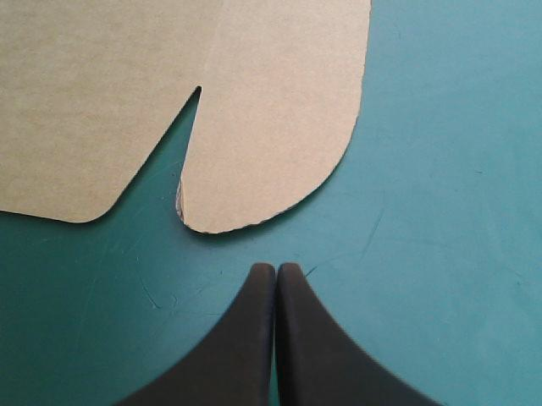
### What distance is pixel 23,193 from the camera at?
233 mm

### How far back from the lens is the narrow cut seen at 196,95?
259 mm

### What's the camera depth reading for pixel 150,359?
205 mm

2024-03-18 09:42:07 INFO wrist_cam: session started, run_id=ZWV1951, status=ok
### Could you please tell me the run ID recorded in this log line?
The run ID recorded in the log line is ZWV1951.

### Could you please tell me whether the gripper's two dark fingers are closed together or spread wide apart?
Closed, or nearly so

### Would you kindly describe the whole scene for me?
A flat piece of brown cardboard with rounded corners and a V-shaped notch lies on a teal surface with some scratches and marks. Two dark, pointed gripper fingers reach in from the bottom edge of the photo.

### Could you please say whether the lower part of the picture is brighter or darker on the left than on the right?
Darker on the left

